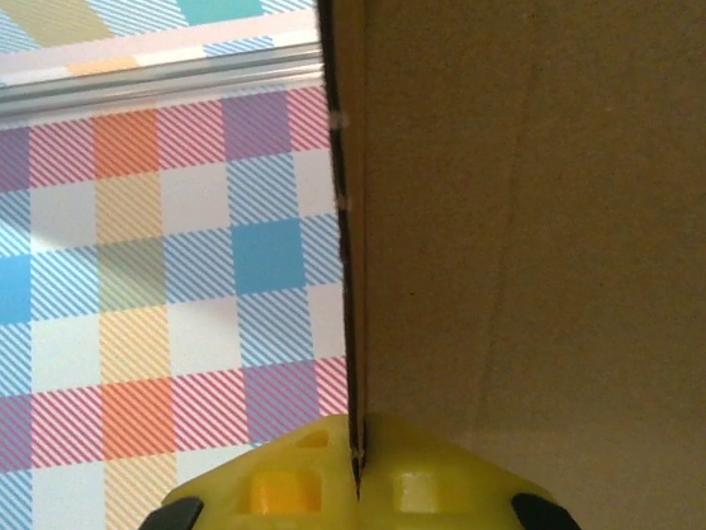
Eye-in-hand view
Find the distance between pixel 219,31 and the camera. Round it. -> Depth: 0.58 m.
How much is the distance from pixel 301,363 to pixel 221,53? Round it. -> About 0.40 m.
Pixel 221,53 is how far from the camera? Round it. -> Approximately 0.63 m.
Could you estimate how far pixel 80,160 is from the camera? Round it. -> 0.65 m from the camera.
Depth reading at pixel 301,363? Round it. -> Approximately 0.59 m.
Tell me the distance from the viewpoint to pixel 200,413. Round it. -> About 0.59 m.
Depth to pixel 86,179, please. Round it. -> 0.64 m or so.
